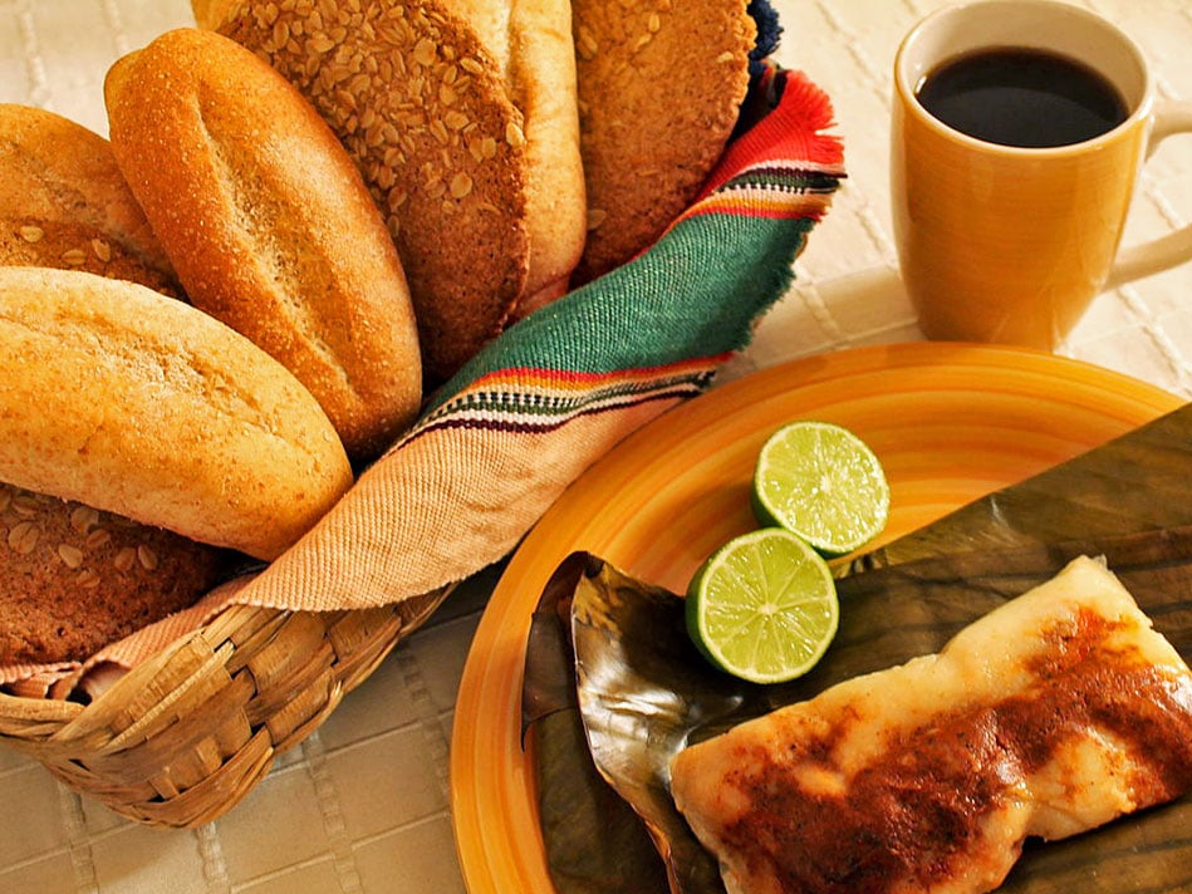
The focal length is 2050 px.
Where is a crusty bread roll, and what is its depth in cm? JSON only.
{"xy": [269, 225], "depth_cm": 62.1}
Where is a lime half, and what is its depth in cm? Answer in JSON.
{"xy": [763, 607], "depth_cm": 61.8}
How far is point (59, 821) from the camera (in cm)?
62.6
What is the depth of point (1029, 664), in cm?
60.0
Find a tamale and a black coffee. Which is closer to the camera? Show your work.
Tamale: at (947, 770), depth ≈ 58.4 cm
Black coffee: at (1023, 98), depth ≈ 67.5 cm
Comparison: 58.4 < 67.5
Closer to the camera: tamale
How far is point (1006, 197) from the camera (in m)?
0.65
